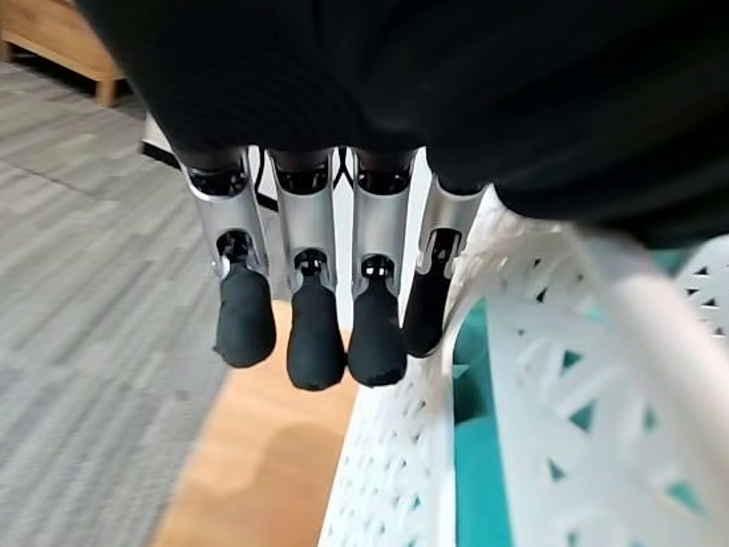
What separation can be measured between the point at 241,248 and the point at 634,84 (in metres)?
0.099

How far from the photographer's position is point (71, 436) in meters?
0.661

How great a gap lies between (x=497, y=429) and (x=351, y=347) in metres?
0.044

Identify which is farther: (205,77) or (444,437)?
(444,437)

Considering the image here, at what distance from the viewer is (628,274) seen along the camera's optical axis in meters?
0.066

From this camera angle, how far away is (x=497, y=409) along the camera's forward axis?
0.081 meters

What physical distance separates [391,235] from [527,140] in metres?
0.066

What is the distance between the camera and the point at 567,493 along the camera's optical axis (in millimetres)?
58

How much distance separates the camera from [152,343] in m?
0.862

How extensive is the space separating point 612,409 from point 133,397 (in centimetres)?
86.7

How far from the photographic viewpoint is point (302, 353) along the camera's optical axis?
0.113m

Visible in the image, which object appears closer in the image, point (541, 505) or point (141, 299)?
point (541, 505)

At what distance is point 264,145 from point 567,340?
6.4 centimetres

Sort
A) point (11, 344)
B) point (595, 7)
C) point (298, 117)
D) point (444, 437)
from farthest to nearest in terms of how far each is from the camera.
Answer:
point (11, 344)
point (444, 437)
point (298, 117)
point (595, 7)

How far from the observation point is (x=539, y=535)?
0.196 feet

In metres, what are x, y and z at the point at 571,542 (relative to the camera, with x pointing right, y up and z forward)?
(0.028, -0.037, 0.055)

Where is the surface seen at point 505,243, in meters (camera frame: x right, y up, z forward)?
(0.040, 0.008, 0.122)

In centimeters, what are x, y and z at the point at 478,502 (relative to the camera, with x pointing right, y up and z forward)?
(2.1, -4.3, 7.5)

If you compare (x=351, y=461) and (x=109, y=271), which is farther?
(x=109, y=271)

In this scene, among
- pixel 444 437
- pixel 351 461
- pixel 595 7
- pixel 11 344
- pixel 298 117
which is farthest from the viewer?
pixel 11 344

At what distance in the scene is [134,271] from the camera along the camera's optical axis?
99.2 cm

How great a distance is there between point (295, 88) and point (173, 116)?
0.078 ft

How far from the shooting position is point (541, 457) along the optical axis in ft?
0.211
